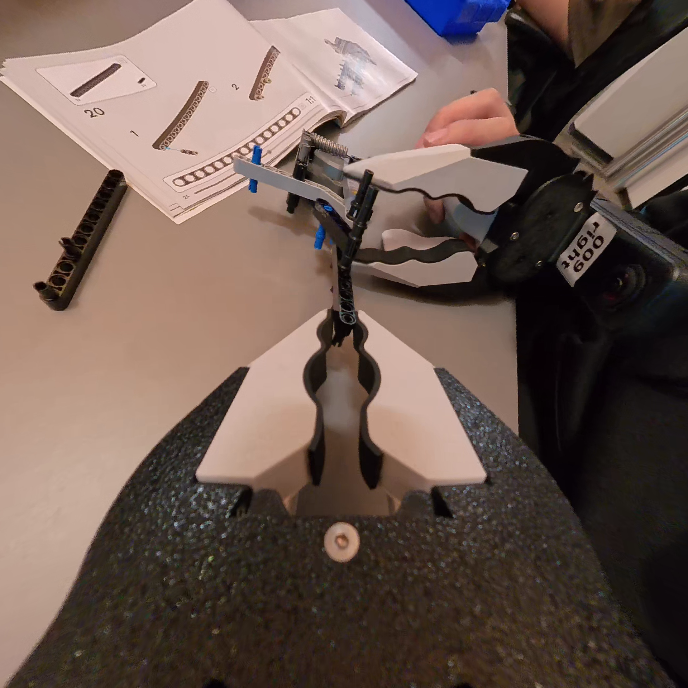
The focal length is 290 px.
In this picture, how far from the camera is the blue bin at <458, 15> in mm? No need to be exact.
Roughly 455 millimetres.
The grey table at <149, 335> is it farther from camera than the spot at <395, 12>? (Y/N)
N.
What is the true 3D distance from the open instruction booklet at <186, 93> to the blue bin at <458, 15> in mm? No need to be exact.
Somewhere around 511 millimetres.
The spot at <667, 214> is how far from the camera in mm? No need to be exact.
I'd say 251 millimetres.
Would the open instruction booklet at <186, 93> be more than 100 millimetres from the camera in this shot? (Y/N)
Y.
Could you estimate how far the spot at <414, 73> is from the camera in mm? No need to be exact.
367 millimetres or so.
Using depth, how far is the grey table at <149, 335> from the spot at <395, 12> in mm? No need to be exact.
Looks like 608 millimetres.
